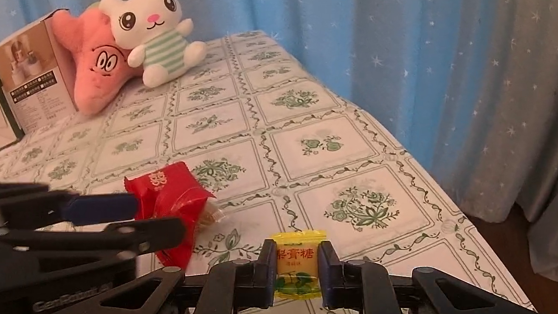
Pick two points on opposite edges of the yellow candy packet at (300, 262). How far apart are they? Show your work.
Physical size ≈ 3.1 cm
Edges: (298, 231), (303, 299)
Apparent size = sqrt((303 - 298)^2 + (299 - 231)^2) = 68 px
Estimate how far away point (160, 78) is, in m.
0.43
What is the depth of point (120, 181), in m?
0.29
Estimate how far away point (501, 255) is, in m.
0.97
